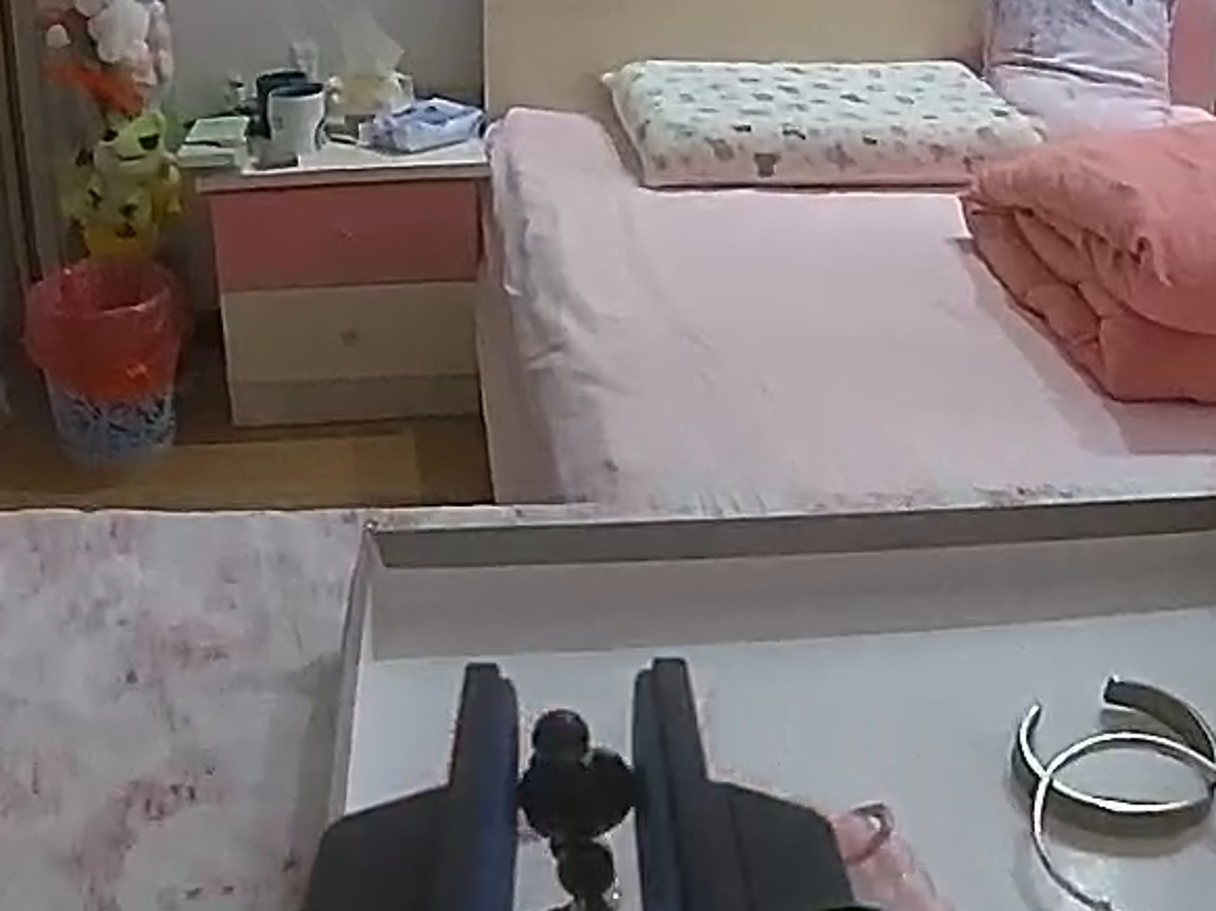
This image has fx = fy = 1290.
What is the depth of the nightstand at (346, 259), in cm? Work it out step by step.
Real span ≈ 46.4 cm
Edge pixels: (339, 144), (357, 418)
Apparent span = √((357 - 339)² + (418 - 144)²) = 275 px
Depth = focal length · real span / apparent span = 1290 · 46.4 / 275 = 217.7 cm
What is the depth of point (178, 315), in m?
2.009
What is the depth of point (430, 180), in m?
2.000
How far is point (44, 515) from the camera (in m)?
0.486
